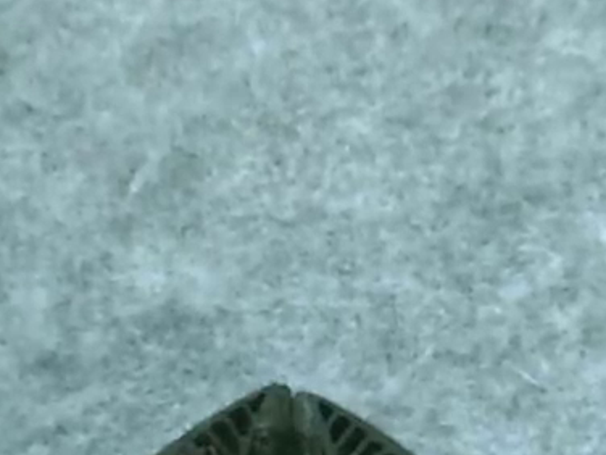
Please determine how far apart the point at <112, 12> and the point at <302, 123> are. (in inches)

I get 1.5 inches.

Please determine how far apart the point at <120, 112> and the point at <513, 338> are. (in inches)

I get 3.0 inches.

Please determine how far apart the point at <16, 28> and the point at <471, 41> are. (in inches)

I get 3.1 inches.

The point at <471, 41> — depth (inches)?

Close to 4.9 inches.

Give the depth of the point at <302, 123> relative to the camera. (in inches)

About 4.9 inches from the camera.

Depth reading at the point at <16, 28> (inches)?

Estimated at 5.2 inches.

Estimate the distance between the camera and the point at <112, 12>. (in inches)

Approximately 5.1 inches.

please estimate depth for the point at <120, 112>
(in inches)

Its depth is about 5.0 inches.

